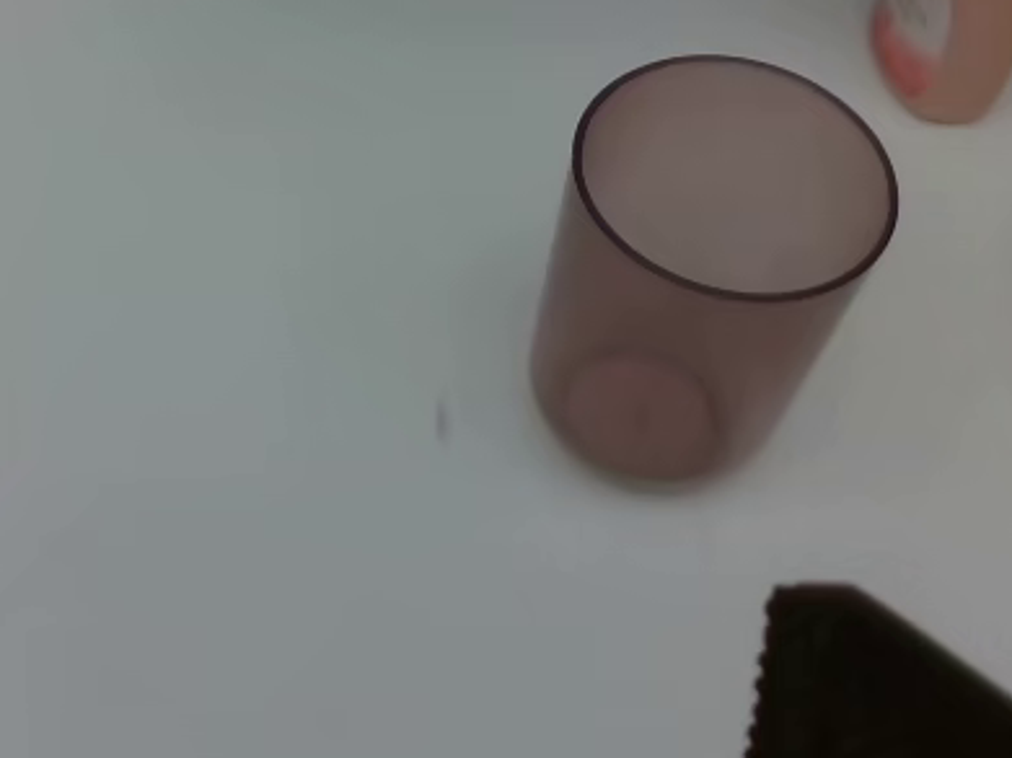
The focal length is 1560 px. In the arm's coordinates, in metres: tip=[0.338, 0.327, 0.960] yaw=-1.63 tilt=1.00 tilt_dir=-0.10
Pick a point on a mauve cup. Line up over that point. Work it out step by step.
Mauve cup: at (726, 221)
Spot straight below the gripper: below the image
Gap right in the image ≈ 0.115 m
Gap up in the image ≈ 0.175 m
Image right, in the arm's axes = (cos(yaw), sin(yaw)) = (cos(-1.63), sin(-1.63)) = (-0.059, -0.998)
Image up, in the arm's axes = (-sin(yaw), cos(yaw)) = (0.998, -0.059)
Move = gap right * image right + gap up * image up = 0.115 * (-0.059, -0.998) + 0.175 * (0.998, -0.059) = (0.168, -0.125) m
New position = tip + move = (0.338, 0.327) + (0.168, -0.125) = (0.506, 0.202) m
Distance to move = sqrt(0.168^2 + (-0.125)^2) = 0.209 m
Lined up before the move (within 0.02 m)? 0.209 >= 0.02, so no
